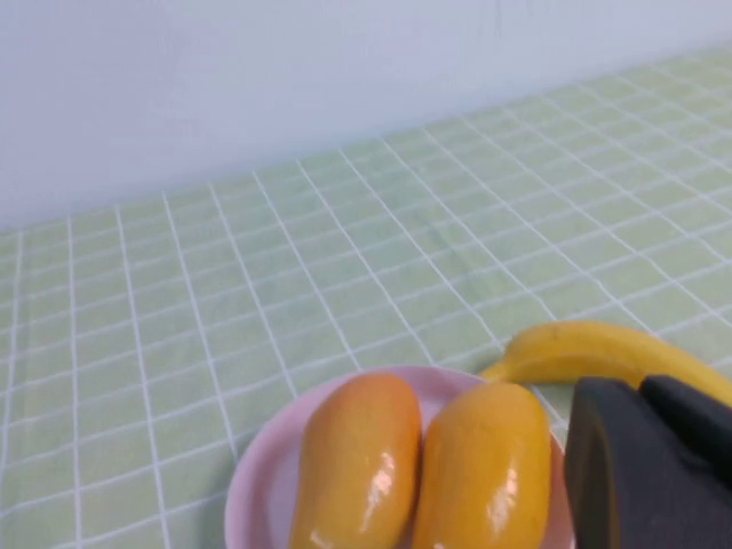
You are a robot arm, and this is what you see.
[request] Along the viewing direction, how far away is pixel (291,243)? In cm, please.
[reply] From where the picture was taken, pixel (291,243) is about 61.5 centimetres away.
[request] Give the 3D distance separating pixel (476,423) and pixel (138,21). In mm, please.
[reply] Pixel (138,21) lies at a distance from pixel (476,423) of about 480 millimetres.
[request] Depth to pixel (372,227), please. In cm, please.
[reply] The distance from the camera to pixel (372,227) is 61.5 centimetres.
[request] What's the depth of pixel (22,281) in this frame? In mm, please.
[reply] Looking through the camera, pixel (22,281) is about 630 millimetres away.
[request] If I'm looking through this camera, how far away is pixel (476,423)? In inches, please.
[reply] The z-distance from the camera to pixel (476,423) is 13.3 inches.
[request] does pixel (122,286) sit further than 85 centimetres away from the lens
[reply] nope
